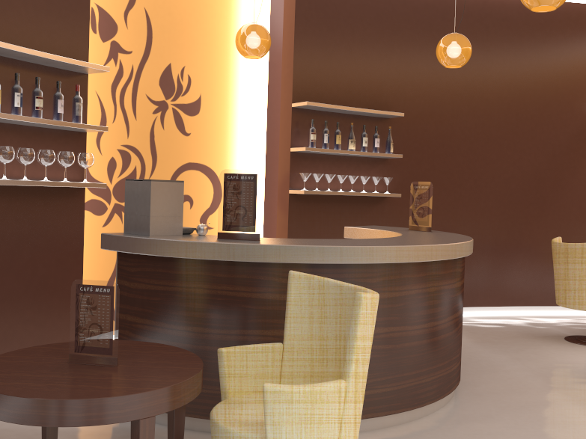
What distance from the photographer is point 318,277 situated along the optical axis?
313cm

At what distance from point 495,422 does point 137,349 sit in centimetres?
239

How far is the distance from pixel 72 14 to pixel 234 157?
8.38 ft

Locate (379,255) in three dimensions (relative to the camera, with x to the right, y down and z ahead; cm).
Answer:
(50, 21, 379)

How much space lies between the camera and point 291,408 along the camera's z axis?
2467mm

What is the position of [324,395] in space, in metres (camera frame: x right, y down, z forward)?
(0.12, 0.66, 2.50)

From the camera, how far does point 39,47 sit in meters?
4.73

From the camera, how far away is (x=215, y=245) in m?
3.69

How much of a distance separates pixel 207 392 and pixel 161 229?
101 centimetres

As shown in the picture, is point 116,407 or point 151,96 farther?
point 151,96

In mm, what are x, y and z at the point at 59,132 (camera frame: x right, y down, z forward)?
(-1722, -641, 4914)

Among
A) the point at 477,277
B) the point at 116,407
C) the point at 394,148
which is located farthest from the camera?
the point at 477,277

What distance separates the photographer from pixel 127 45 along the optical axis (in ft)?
20.3

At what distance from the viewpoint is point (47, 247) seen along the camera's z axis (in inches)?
192

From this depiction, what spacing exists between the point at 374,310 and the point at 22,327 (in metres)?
3.10

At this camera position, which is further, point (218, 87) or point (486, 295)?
point (486, 295)

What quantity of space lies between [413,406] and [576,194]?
5.05m

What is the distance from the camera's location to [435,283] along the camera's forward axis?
4.16 metres

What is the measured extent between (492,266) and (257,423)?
5.79m

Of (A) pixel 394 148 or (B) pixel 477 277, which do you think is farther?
(B) pixel 477 277

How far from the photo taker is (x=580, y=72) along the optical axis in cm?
799

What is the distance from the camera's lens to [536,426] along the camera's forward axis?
4.08 metres

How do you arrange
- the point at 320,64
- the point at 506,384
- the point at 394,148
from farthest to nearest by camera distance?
the point at 394,148 → the point at 320,64 → the point at 506,384
